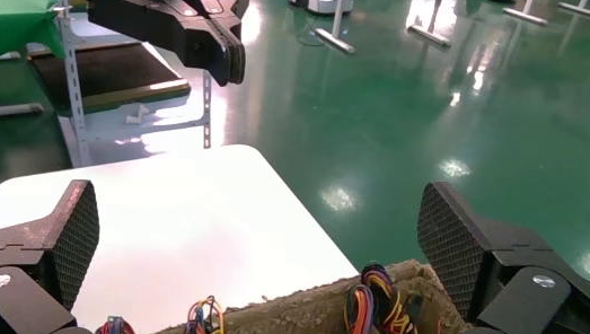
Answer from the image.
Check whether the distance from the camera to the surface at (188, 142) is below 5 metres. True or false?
true
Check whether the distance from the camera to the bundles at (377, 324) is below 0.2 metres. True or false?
false
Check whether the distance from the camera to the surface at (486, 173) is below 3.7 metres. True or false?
true
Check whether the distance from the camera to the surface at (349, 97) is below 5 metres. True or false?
true
